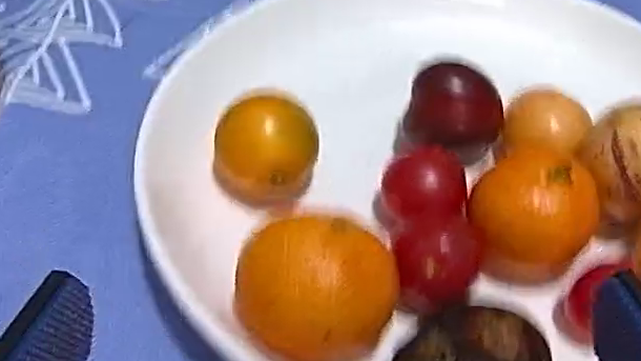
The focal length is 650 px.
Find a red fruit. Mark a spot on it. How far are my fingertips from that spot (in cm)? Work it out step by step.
Where the fingertips would meet: pixel (338, 271), depth ≈ 13.1 cm
Red fruit: pixel (422, 186), depth ≈ 21.4 cm
Forward = object depth − fingertip depth = 21.4 − 13.1 = 8.3 cm
Right of the fingertips ≈ 2.8 cm
Down from the fingertips ≈ -0.7 cm
Distance = √(forward² + right² + down²) = √(8.3² + 2.8² + (-0.7)²) = 8.8 cm
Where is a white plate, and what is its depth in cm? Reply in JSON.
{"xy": [347, 43], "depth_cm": 31.0}
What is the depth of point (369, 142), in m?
0.269
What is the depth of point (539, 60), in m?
0.312
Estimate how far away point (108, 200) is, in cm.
24.3
